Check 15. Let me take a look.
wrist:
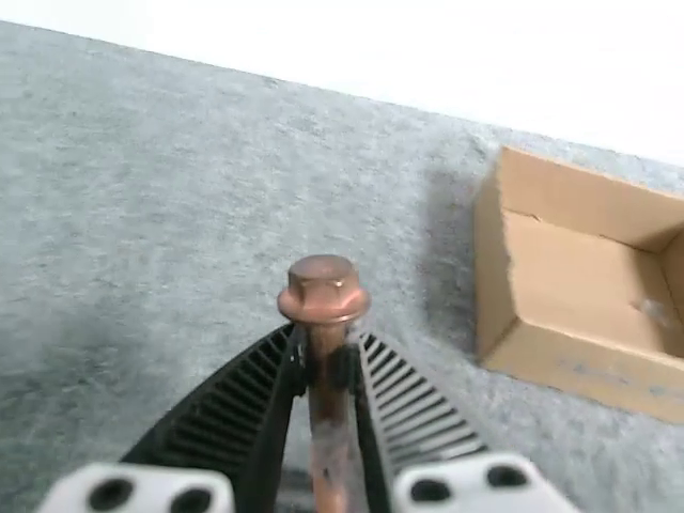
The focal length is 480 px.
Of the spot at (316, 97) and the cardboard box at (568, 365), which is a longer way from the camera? The spot at (316, 97)
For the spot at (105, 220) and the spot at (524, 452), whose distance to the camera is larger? The spot at (105, 220)
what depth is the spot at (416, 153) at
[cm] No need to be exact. 40 cm
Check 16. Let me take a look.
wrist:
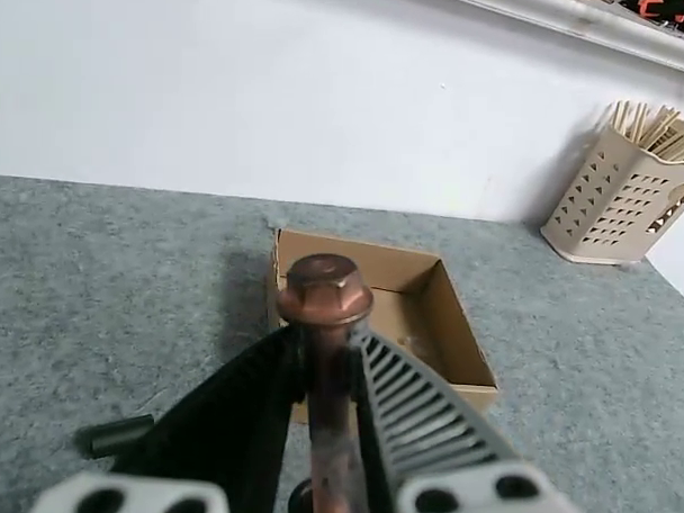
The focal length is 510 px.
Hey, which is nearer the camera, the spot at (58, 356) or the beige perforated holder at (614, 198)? The spot at (58, 356)
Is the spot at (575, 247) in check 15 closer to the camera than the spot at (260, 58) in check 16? Yes
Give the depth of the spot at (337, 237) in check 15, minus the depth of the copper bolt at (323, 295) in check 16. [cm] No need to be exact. 22 cm
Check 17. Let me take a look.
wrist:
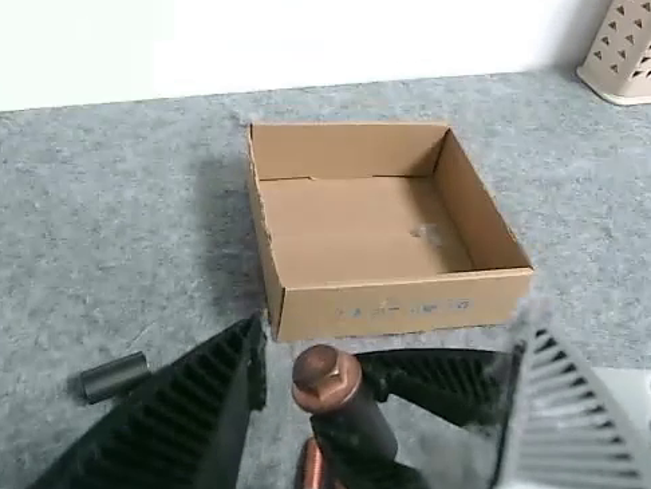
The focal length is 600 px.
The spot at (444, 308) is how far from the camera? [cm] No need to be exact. 37 cm
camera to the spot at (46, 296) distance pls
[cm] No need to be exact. 36 cm
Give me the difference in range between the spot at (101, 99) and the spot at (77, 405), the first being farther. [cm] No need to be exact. 18 cm
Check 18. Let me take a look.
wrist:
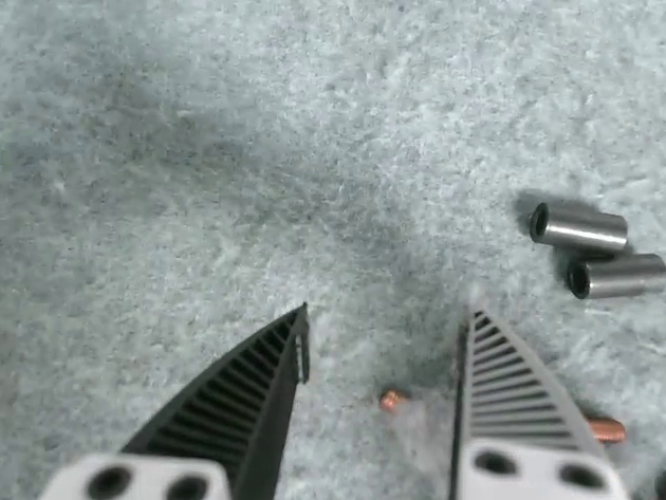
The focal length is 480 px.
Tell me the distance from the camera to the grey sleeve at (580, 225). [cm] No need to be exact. 20 cm
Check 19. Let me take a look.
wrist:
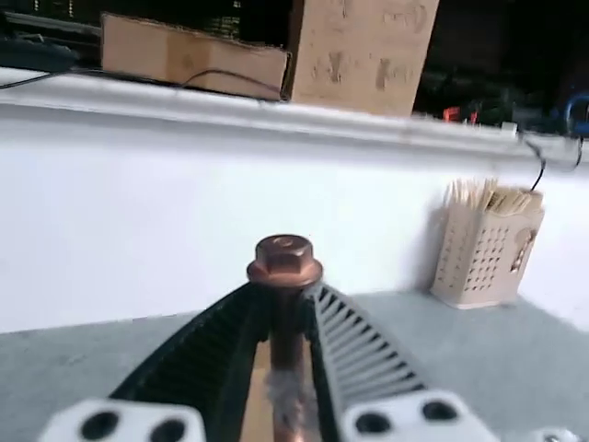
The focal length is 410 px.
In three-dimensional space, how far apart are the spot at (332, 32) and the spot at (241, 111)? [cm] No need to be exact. 14 cm
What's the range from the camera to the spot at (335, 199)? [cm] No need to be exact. 56 cm
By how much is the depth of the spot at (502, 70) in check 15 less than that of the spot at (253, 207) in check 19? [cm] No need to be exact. 10 cm
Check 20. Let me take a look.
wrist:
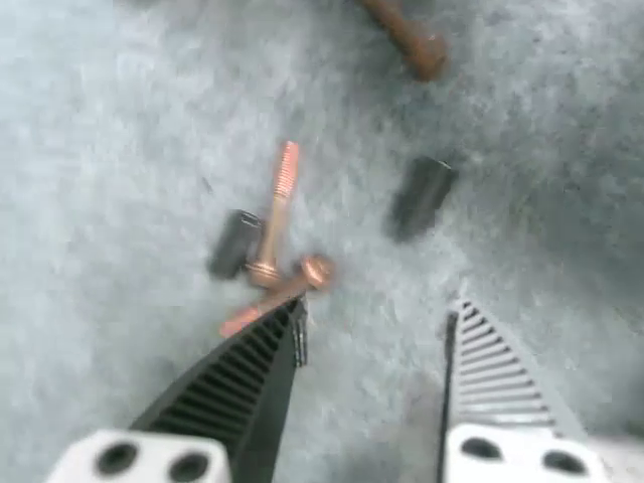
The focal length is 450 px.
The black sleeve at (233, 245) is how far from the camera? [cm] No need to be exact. 24 cm
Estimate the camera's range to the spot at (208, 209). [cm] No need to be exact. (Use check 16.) 50 cm
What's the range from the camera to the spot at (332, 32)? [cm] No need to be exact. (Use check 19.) 46 cm
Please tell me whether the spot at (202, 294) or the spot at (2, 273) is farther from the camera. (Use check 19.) The spot at (202, 294)
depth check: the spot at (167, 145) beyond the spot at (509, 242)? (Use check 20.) Yes
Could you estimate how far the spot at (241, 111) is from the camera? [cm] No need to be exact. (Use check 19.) 45 cm
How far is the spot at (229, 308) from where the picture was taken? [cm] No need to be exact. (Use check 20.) 25 cm
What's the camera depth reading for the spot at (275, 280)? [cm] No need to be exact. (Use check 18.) 21 cm
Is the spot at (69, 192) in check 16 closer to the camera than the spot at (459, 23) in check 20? No
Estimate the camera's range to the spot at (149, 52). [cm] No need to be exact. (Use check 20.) 25 cm
